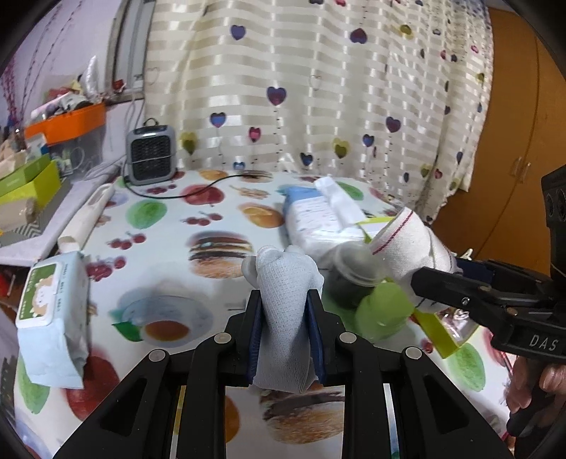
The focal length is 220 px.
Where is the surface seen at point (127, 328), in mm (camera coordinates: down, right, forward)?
(98, -171, 182)

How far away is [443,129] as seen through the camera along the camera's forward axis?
69.0 centimetres

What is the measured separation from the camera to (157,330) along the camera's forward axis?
7.58 inches

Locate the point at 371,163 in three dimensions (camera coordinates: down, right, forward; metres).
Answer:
(-0.292, 0.337, 0.746)

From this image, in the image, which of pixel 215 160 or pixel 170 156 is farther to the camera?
pixel 215 160

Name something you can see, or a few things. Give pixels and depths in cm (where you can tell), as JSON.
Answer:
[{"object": "green-lidded wet wipe pack", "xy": [50, 307]}, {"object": "fruit-and-burger printed counter", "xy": [159, 219], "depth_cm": 33.8}]

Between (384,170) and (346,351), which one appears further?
(384,170)

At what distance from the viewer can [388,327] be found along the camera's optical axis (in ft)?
0.649

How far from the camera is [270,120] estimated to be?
0.605 meters

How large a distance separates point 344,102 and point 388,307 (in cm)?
66.0

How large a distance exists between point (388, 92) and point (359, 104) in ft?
0.530

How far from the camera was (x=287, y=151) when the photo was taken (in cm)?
68.7

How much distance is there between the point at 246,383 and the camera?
65 millimetres

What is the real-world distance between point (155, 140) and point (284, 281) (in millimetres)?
448

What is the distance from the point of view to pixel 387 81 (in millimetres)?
561

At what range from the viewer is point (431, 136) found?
2.337ft

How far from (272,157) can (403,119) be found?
21.31 inches

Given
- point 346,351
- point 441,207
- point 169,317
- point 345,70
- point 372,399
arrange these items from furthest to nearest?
1. point 441,207
2. point 345,70
3. point 169,317
4. point 346,351
5. point 372,399
